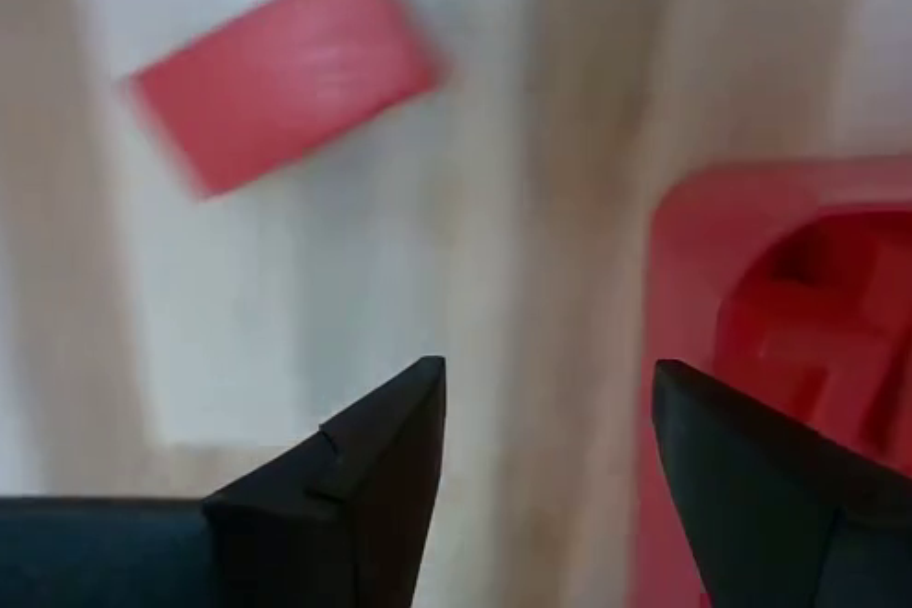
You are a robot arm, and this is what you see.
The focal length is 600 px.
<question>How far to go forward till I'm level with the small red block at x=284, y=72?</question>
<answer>Roughly 3.4 centimeters</answer>
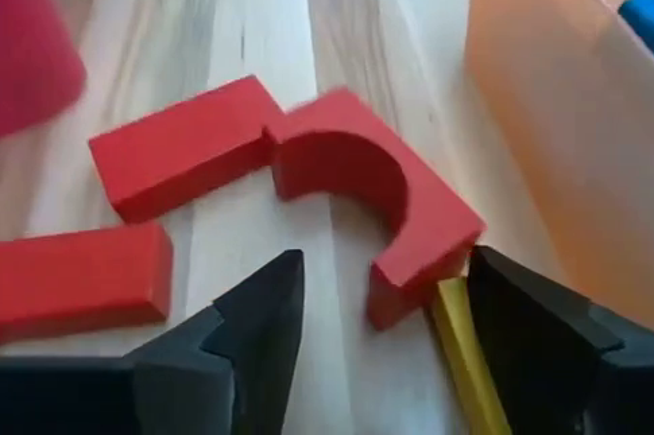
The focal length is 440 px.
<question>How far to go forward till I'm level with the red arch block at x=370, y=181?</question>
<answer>Roughly 2.8 centimeters</answer>
